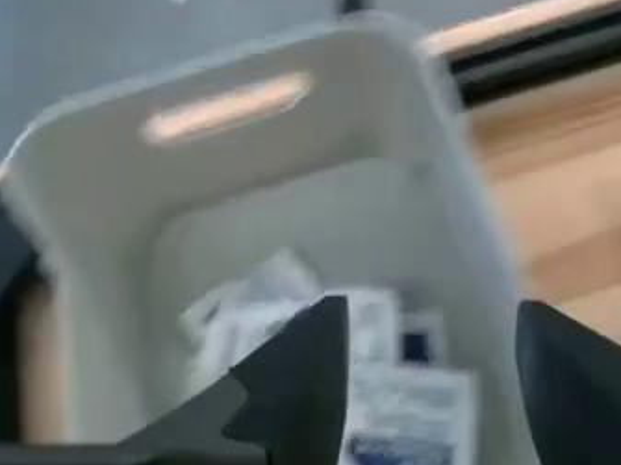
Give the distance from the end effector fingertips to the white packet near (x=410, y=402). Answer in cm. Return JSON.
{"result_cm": 12.0}
